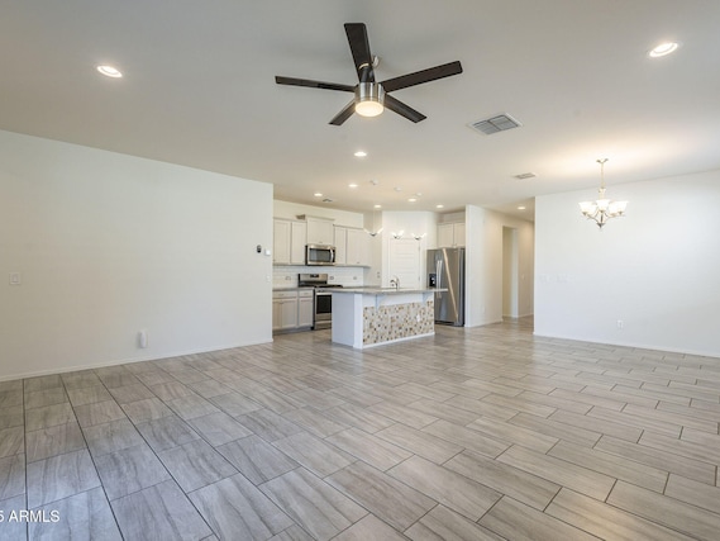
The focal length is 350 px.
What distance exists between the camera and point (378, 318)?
592 cm

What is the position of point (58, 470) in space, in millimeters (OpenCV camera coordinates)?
(-1857, 1238, 2215)

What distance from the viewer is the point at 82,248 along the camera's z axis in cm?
442

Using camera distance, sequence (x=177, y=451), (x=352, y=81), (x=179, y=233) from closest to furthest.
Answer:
(x=177, y=451), (x=352, y=81), (x=179, y=233)

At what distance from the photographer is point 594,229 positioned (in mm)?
6031

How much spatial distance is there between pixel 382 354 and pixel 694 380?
12.4ft

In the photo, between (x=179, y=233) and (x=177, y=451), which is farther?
(x=179, y=233)

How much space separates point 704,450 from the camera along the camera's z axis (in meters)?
2.34

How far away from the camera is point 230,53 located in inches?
96.9

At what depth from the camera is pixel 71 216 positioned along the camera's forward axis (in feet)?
14.3

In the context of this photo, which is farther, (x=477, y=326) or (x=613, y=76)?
(x=477, y=326)

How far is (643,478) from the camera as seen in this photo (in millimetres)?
2025

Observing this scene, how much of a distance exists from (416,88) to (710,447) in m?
3.46

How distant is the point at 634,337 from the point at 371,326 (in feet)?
14.5

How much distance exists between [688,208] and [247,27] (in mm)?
6482

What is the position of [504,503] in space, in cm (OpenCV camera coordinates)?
(77, 124, 181)

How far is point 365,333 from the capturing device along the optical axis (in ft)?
18.6

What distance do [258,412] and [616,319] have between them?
235 inches

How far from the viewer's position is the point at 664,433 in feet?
8.47

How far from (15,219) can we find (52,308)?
1.06 metres

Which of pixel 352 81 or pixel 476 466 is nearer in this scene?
pixel 476 466

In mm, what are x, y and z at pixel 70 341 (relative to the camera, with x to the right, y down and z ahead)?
(-3496, 858, 4327)

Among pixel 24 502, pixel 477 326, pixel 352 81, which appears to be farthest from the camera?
pixel 477 326
